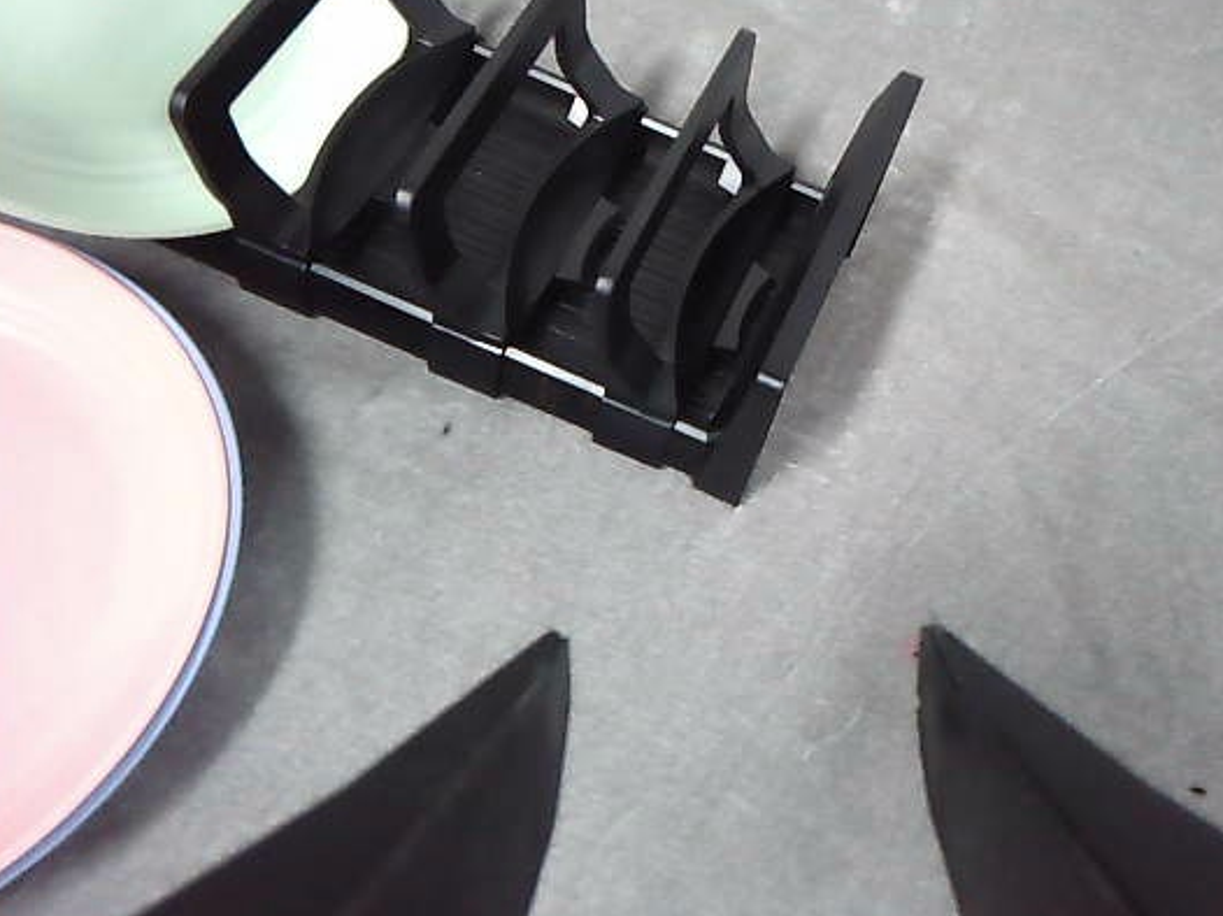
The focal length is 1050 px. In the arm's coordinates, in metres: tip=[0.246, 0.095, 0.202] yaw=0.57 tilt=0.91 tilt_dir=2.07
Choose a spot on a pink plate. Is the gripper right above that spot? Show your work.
Pink plate: at (110, 519)
Going straight down, the gripper lands at: (678, 876)
Offset right in the image ≈ -0.163 m
Offset up in the image ≈ 0.087 m
Image right, in the arm's axes = (cos(yaw), sin(yaw)) = (cos(0.57), sin(0.57)) = (0.842, 0.540)
Image up, in the arm's axes = (-sin(yaw), cos(yaw)) = (-0.540, 0.842)
Move = offset right × image right + offset up × image up = -0.163 × (0.842, 0.540) + 0.087 × (-0.540, 0.842) = (-0.184, -0.015) m
Goal = tip + move = (0.246, 0.095) + (-0.184, -0.015) = (0.062, 0.080) m
Distance to move = √((-0.184)² + (-0.015)²) = 0.185 m
Lined up (within 0.02 m)? 0.185 ≥ 0.02, so no
